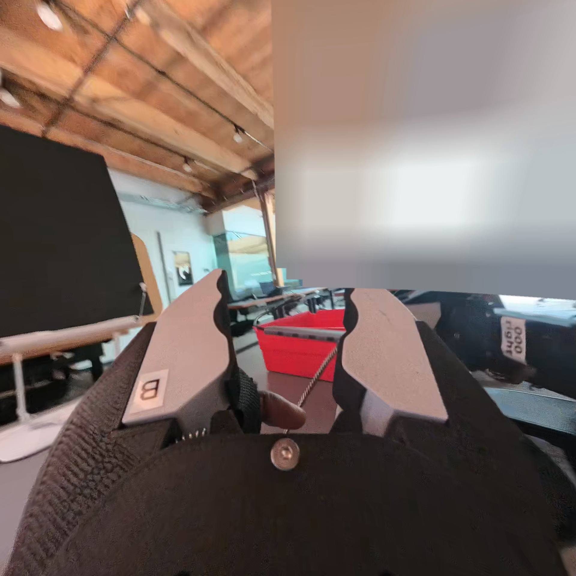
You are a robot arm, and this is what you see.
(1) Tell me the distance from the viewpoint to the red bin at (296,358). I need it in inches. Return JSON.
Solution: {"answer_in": 18.6}
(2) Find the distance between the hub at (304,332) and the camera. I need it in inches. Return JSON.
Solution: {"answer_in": 17.5}
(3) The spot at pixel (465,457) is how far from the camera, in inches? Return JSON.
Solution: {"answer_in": 2.1}
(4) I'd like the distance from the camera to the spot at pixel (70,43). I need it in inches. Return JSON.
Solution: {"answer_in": 91.1}
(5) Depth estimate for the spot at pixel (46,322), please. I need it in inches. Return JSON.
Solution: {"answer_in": 16.1}
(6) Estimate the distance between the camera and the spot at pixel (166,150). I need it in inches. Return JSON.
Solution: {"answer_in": 163.4}
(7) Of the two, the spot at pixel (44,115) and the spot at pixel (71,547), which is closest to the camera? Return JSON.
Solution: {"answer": "spot at pixel (71,547)"}
